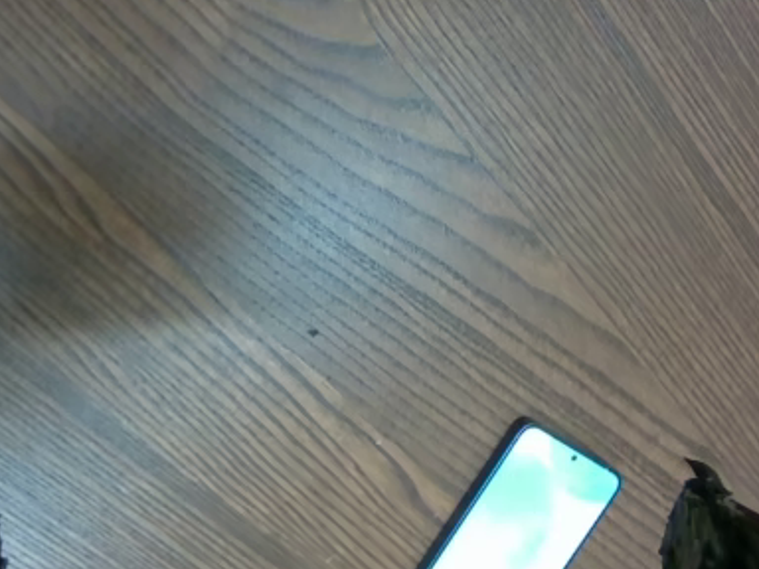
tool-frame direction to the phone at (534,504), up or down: Down
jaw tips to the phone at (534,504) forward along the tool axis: 7.2 in
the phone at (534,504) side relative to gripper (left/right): Right
